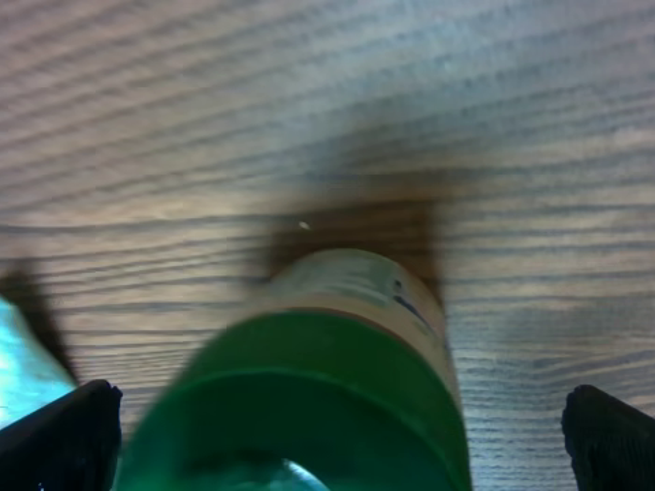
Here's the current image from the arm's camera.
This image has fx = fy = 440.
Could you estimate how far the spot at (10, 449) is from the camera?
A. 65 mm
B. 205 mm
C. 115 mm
A
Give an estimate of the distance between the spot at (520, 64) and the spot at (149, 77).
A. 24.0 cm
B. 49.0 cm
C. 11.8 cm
C
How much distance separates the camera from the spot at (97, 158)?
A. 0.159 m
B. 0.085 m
A
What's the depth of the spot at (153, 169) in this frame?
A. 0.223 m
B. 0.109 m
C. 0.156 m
C
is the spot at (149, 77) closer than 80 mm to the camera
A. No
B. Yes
A
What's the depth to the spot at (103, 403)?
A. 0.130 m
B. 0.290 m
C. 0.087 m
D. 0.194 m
C
